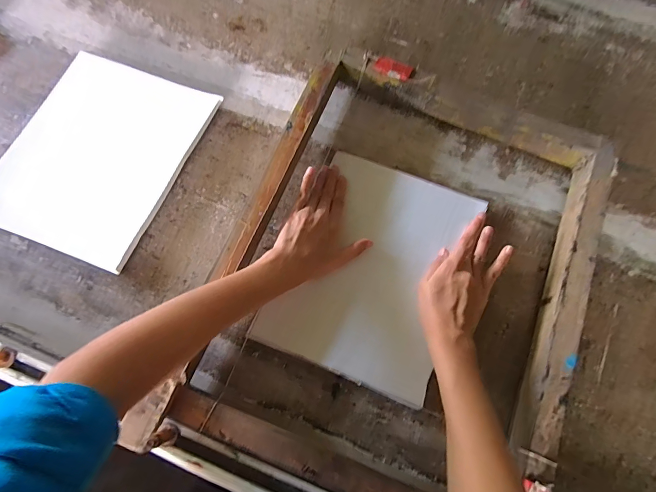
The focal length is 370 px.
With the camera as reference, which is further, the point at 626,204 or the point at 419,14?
the point at 419,14

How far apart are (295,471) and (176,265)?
0.884 ft

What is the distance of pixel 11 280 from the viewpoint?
1.395 feet

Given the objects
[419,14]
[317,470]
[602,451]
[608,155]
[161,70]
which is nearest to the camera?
[317,470]

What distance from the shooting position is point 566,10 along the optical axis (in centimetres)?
63.0

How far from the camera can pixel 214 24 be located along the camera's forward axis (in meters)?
0.575

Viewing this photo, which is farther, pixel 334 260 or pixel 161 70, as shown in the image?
pixel 161 70

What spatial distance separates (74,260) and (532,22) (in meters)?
0.763

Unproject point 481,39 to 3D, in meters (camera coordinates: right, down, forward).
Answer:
(0.240, -0.323, 0.601)

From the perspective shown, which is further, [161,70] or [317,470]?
[161,70]

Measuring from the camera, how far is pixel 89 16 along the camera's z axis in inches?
21.96

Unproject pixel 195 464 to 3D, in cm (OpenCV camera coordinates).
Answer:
(-13.2, 21.7, 34.8)

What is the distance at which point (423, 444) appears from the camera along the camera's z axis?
402 millimetres

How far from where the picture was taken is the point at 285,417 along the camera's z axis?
0.400 meters

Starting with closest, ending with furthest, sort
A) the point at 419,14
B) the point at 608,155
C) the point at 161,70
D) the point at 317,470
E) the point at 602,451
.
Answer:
1. the point at 317,470
2. the point at 602,451
3. the point at 608,155
4. the point at 161,70
5. the point at 419,14

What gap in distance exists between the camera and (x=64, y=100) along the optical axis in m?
0.486

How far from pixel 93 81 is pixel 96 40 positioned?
8.7cm

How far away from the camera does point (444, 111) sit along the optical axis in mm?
513

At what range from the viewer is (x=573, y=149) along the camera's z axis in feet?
1.621

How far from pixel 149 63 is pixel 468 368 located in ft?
1.941

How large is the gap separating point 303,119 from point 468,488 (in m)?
0.424

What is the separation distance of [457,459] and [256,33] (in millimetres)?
615

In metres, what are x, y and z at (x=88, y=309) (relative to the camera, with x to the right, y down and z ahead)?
(-0.286, 0.076, 0.422)
